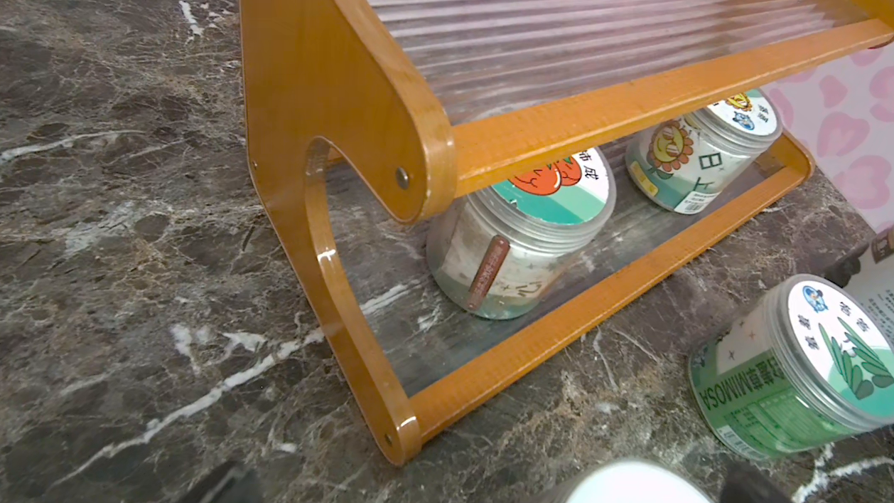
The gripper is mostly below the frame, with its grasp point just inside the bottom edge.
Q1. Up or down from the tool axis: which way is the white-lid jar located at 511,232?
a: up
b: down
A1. b: down

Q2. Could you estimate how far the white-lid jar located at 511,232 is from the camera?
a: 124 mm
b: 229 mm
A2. b: 229 mm

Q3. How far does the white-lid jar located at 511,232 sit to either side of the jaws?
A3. right by 13 mm

